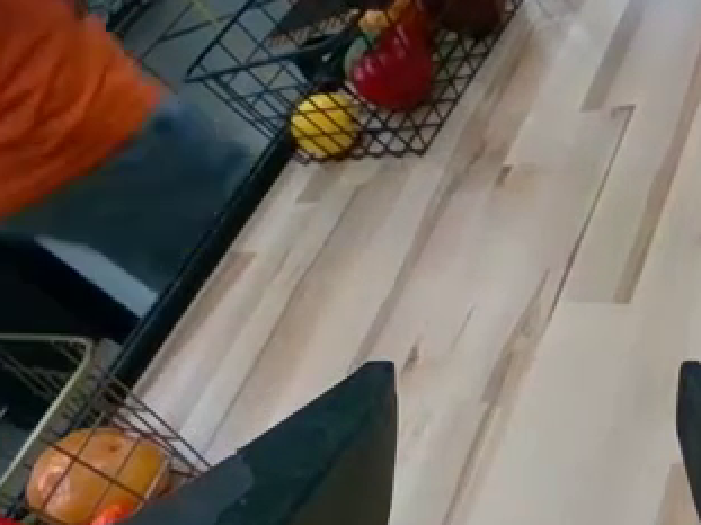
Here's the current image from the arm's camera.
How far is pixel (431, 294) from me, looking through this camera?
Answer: 17.9 inches.
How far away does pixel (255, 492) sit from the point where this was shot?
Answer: 2.7 inches.
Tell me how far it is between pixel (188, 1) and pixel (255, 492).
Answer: 231.7 inches.
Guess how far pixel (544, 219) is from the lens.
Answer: 16.9 inches.
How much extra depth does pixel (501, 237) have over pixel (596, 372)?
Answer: 4.3 inches.
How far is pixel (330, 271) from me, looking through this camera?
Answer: 21.5 inches.
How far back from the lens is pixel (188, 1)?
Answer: 217.3 inches.
